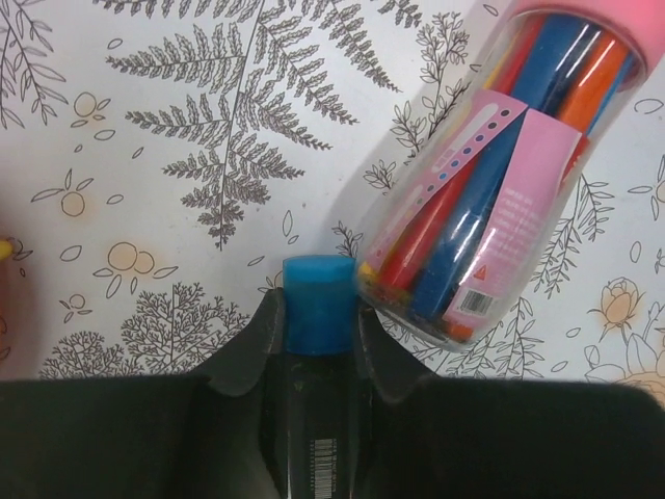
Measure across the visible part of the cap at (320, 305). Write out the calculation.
Actual span ≈ 3.3 cm
Endpoints: (318, 256), (323, 355)
Span in pixels = √((323 - 318)² + (355 - 256)²) = 99 px
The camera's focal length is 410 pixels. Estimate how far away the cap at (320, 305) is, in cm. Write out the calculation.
Distance = focal length × actual span / span in pixels = 410 × 3.3 / 99 = 13.7 cm
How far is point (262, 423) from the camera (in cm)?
8.4
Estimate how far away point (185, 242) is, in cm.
14.7
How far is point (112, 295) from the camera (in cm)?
14.9
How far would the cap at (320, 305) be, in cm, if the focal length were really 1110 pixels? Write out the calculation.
Distance = focal length × actual span / span in pixels = 1110 × 3.3 / 99 = 37.0 cm
